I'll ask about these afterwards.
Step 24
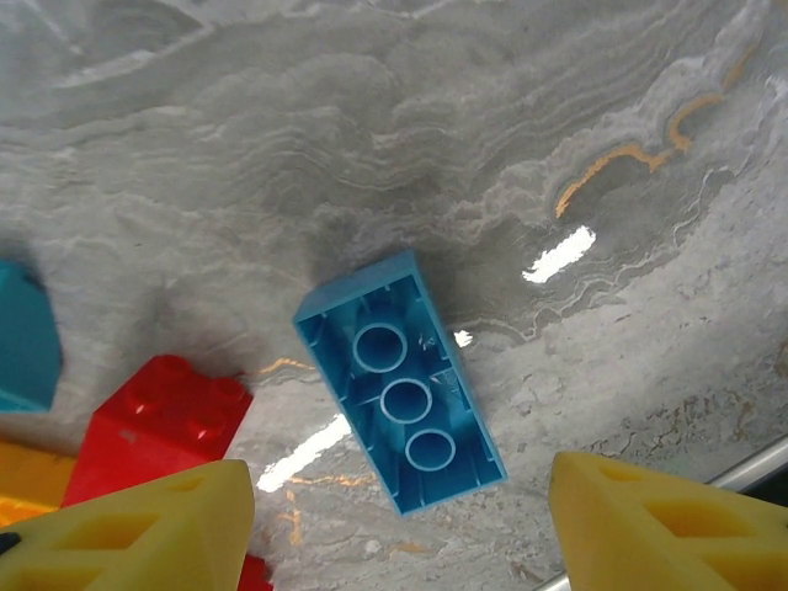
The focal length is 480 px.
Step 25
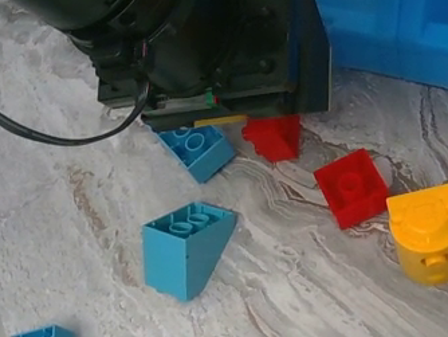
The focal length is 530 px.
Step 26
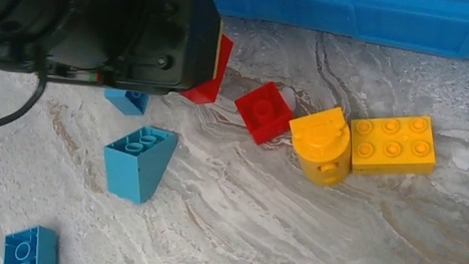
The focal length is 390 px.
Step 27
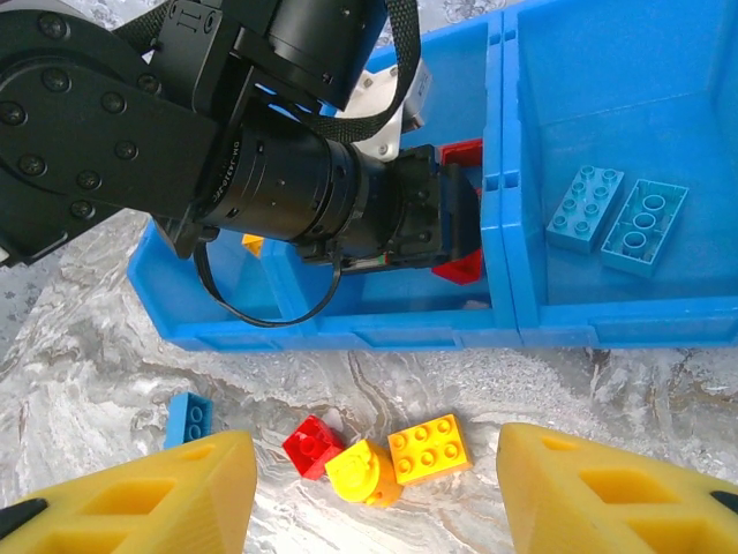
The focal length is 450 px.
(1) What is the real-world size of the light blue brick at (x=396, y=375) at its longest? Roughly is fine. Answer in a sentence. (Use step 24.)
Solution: Lengthwise, the light blue brick at (x=396, y=375) comes in at around 7 centimeters.
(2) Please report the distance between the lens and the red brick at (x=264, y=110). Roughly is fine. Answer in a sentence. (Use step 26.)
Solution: The red brick at (x=264, y=110) sits 28 centimeters from the camera.
